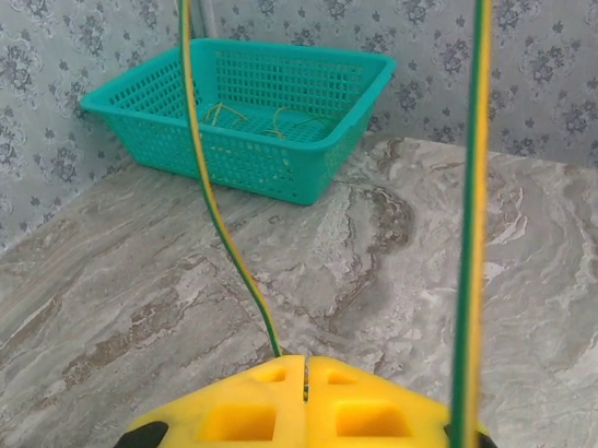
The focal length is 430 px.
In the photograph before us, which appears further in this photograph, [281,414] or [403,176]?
[403,176]

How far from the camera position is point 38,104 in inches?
20.10

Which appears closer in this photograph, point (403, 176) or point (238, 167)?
point (238, 167)

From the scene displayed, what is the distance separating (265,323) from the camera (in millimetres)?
388

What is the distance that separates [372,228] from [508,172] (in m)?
0.207

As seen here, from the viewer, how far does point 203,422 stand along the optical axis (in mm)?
66

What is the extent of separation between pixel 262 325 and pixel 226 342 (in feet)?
0.115

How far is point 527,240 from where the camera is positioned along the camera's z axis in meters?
0.445

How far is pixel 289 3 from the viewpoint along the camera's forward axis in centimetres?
64.2

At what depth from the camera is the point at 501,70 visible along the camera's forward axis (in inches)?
22.71

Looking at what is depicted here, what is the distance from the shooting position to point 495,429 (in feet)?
1.003

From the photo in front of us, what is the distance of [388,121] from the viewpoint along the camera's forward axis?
2.275 feet

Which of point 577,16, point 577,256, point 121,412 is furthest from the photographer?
point 577,16

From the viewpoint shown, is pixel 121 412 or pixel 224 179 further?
pixel 224 179

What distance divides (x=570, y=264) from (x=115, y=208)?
51.4cm

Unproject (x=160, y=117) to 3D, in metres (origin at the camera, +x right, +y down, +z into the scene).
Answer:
(-0.158, -0.121, 0.484)

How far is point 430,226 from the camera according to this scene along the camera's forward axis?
1.552 feet

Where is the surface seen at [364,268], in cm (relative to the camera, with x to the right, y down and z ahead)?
(6.6, 4.4, 43.2)

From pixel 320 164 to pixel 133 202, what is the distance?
9.93 inches

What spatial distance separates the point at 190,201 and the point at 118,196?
0.103 meters

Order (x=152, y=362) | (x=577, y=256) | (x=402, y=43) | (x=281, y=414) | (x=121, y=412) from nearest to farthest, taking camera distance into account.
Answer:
(x=281, y=414) → (x=121, y=412) → (x=152, y=362) → (x=577, y=256) → (x=402, y=43)

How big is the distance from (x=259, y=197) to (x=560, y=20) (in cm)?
42.6

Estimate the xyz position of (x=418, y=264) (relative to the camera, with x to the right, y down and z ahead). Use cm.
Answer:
(12.0, 4.1, 43.1)
